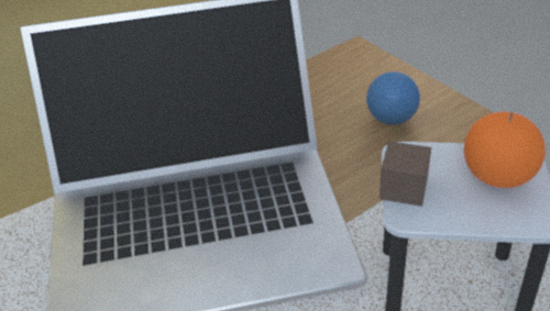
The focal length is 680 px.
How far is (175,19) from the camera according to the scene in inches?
32.97

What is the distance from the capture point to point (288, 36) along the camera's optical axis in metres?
0.861

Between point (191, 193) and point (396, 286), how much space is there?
0.302m

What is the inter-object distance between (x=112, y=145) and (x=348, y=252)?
1.060 ft

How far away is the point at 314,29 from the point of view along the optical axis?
9.555ft

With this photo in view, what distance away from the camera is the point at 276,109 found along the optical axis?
87.5 cm

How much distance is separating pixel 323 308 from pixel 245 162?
24.1 centimetres

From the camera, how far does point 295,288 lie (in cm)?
72.0

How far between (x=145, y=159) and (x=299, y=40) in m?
0.248

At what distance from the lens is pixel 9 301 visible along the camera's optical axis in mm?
743

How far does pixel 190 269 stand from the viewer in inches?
29.42

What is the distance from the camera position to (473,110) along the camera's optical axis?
95.7cm

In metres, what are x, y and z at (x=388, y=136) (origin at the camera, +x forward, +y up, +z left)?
(0.922, 0.026, -0.155)

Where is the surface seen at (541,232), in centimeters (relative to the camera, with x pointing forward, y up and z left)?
(57.9, -6.6, -22.7)

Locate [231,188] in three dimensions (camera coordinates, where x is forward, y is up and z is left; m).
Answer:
(0.841, -0.041, 0.054)

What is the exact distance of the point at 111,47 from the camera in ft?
2.731
